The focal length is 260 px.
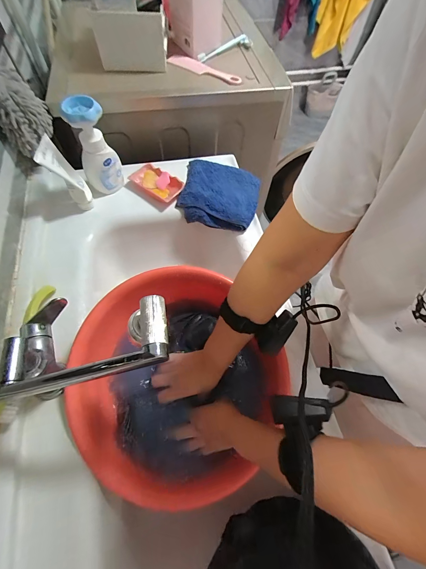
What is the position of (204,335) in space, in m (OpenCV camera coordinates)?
(-0.017, 0.099, 0.510)

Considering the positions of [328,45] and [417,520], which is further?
[328,45]

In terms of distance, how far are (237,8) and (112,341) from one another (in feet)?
4.212

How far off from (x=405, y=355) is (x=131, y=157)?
76.5 cm

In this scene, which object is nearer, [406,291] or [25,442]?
[406,291]

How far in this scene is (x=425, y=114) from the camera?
0.164 m

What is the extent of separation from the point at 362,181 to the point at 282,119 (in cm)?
66.8

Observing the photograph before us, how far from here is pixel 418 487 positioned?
0.683 ft

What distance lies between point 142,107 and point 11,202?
0.366 meters

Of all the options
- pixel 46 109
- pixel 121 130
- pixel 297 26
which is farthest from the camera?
pixel 297 26

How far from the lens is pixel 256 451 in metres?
0.367

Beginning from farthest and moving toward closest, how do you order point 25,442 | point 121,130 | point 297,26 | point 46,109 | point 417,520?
1. point 297,26
2. point 121,130
3. point 46,109
4. point 25,442
5. point 417,520

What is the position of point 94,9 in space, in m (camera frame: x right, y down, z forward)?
(-0.249, -0.578, 0.555)

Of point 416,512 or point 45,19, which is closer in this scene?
point 416,512

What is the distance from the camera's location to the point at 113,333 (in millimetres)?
477

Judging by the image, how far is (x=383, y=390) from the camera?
0.373 m

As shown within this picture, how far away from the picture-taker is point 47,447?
39.0 cm

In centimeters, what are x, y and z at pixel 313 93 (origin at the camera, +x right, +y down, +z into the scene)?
(80.3, -152.2, 210.2)

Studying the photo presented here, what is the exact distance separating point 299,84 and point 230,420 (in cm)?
247.3

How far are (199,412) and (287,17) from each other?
2.200 meters

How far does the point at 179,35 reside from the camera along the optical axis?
2.247ft

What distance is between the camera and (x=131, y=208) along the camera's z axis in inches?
24.79

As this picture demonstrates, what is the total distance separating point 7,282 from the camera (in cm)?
45.5
